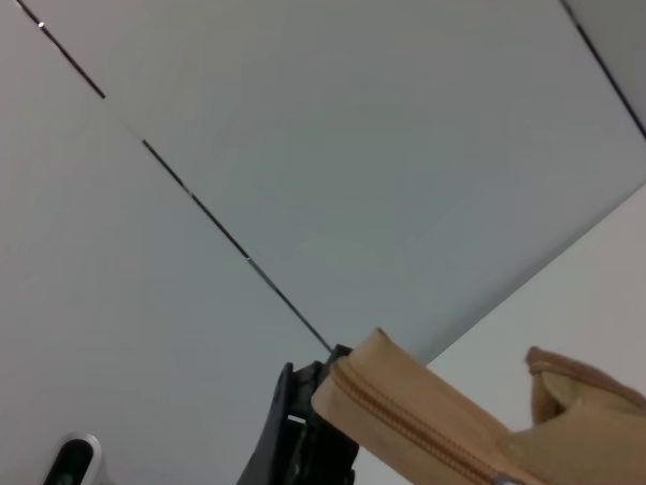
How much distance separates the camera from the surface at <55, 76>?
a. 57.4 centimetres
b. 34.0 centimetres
a.
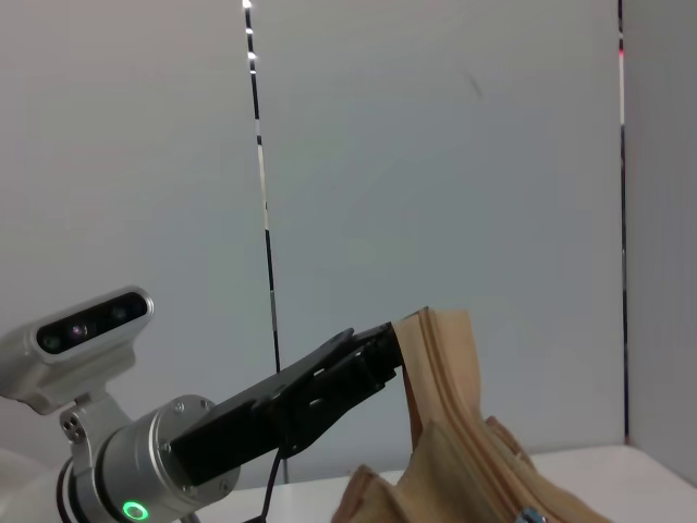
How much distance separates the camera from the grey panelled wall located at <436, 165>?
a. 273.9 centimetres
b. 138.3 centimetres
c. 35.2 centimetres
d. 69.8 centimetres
d.
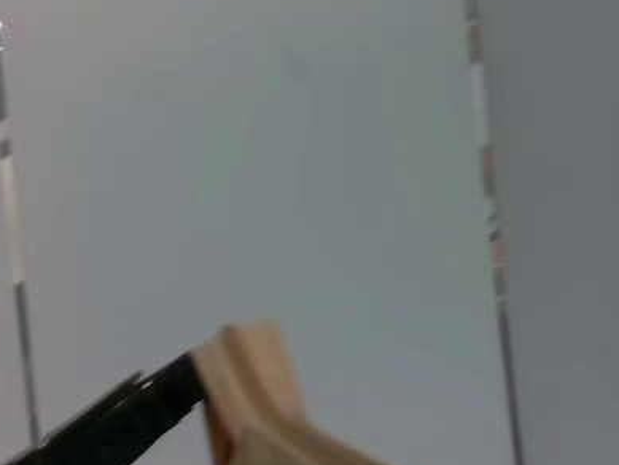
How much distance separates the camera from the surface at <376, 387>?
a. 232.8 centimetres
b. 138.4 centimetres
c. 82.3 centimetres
c.
